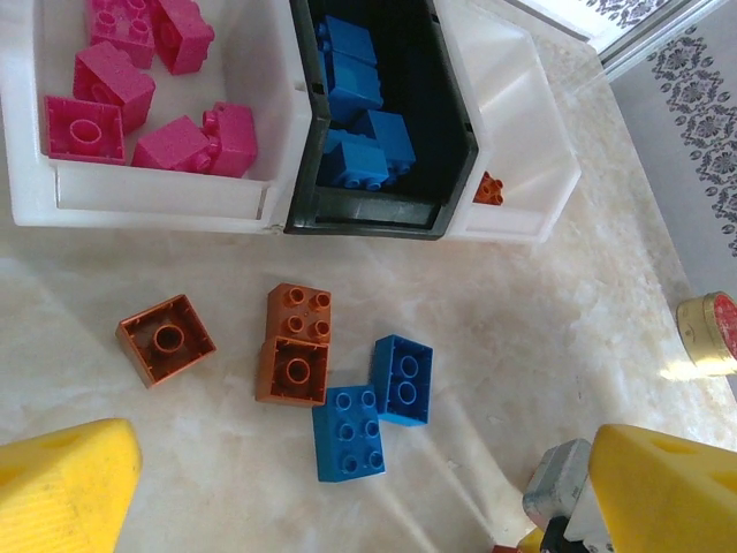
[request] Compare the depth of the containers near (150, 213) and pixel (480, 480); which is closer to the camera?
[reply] the containers near (150, 213)
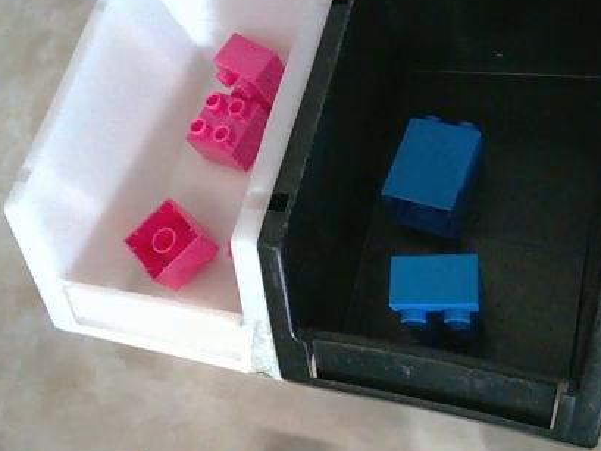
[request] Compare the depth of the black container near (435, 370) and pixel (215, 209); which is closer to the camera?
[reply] the black container near (435, 370)
